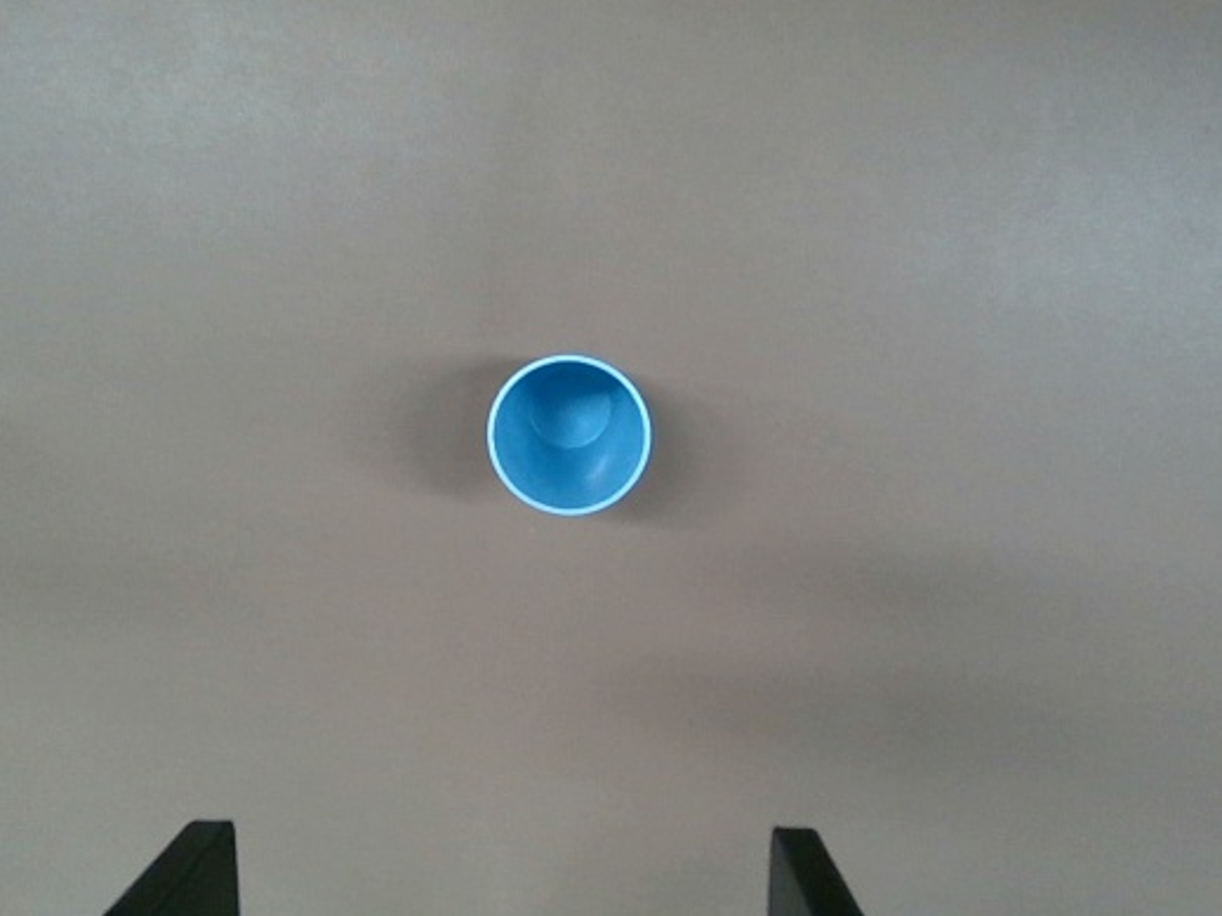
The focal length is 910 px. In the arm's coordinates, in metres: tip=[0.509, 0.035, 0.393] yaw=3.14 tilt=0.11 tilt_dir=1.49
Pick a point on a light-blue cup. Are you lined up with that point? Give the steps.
Light-blue cup: pixel (568, 427)
Where the gripper would land: (548, 497)
Error right in the picture ≈ 0.011 m
Error up in the picture ≈ 0.025 m
Picture right, in the arm's axes = (cos(yaw), sin(yaw)) = (cos(3.14), sin(3.14)) = (-1.000, 0.002)
Picture up, in the arm's axes = (-sin(yaw), cos(yaw)) = (-0.002, -1.000)
Move = error right × picture right + error up × picture up = 0.011 × (-1.000, 0.002) + 0.025 × (-0.002, -1.000) = (-0.011, -0.025) m
New position = tip + move = (0.509, 0.035) + (-0.011, -0.025) = (0.498, 0.010) m
Length of the move = √((-0.011)² + (-0.025)²) = 0.027 m
Lined up (within 0.02 m)? 0.027 ≥ 0.02, so no
